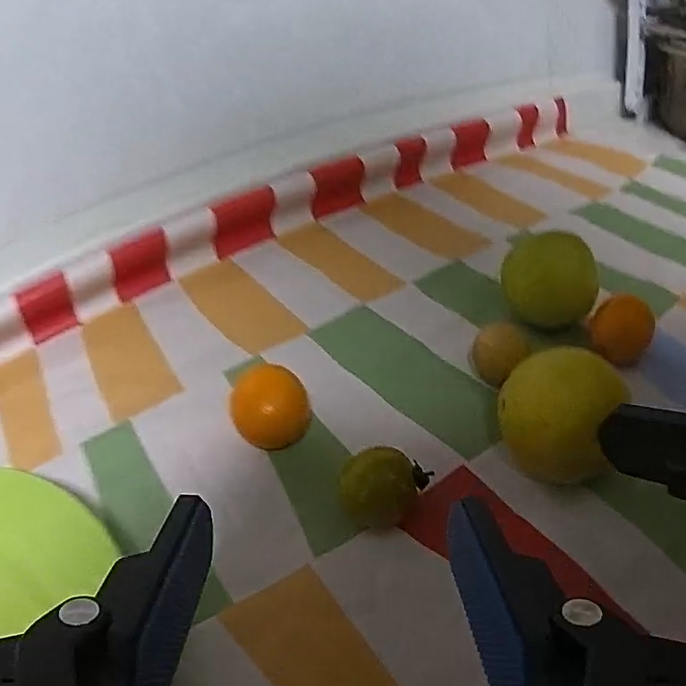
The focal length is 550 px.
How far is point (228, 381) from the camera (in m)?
0.265
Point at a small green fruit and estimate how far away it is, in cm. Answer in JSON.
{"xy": [378, 486], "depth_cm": 18.2}
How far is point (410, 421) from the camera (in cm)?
22.9
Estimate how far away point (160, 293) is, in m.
0.338
